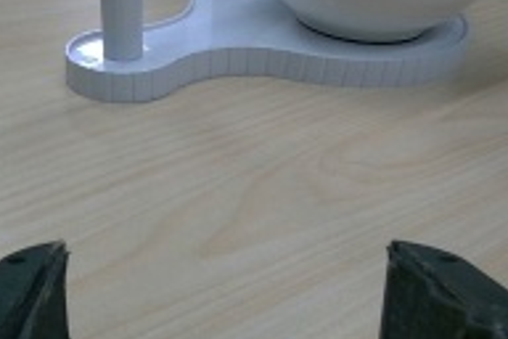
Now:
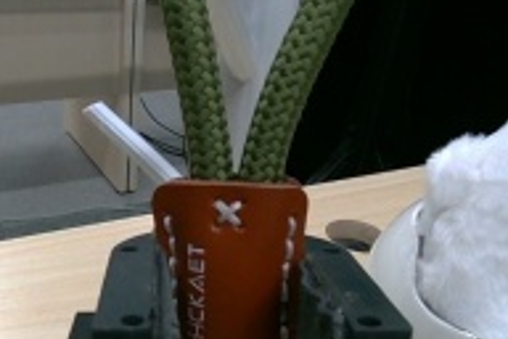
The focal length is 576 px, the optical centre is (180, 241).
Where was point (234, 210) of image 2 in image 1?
out of view
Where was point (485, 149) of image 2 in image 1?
out of view
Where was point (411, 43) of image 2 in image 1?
out of view
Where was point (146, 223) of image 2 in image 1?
out of view
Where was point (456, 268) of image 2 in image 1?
out of view
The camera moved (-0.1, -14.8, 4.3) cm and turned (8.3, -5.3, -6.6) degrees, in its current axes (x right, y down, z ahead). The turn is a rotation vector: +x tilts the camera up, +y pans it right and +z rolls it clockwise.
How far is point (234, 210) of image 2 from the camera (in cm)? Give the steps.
Match in image 1: out of view, so can't triangulate
Estimated depth ≈ 9.4 cm
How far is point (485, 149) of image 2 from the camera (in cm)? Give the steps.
Match in image 1: out of view, so can't triangulate
Estimated depth ≈ 22.4 cm
